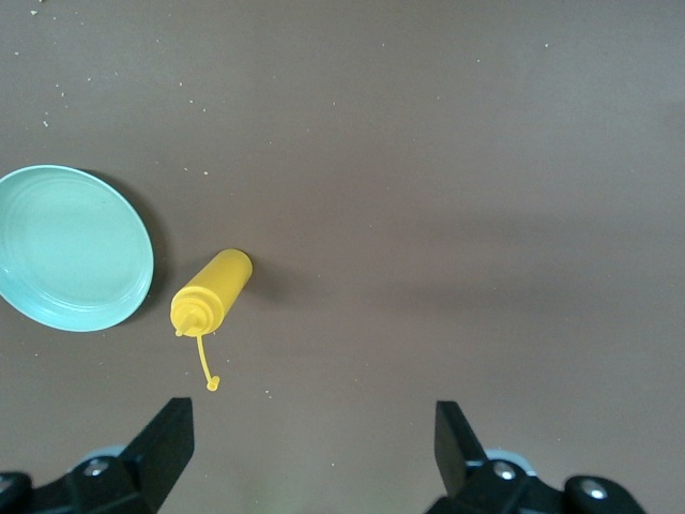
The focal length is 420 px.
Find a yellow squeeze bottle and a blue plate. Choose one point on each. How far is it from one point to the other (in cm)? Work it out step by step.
Yellow squeeze bottle: pixel (200, 305), depth ≈ 36.3 cm
Blue plate: pixel (77, 265), depth ≈ 49.6 cm
Difference across the image ≈ 19.9 cm
Depth difference = 49.6 - 36.3 = 13.3 cm
Straight-line distance = sqrt(difference across the image^2 + depth difference^2) = sqrt(19.9^2 + 13.3^2) = 23.9 cm
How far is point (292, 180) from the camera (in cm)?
47.2
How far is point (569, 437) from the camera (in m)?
0.585
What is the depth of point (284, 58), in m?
0.435
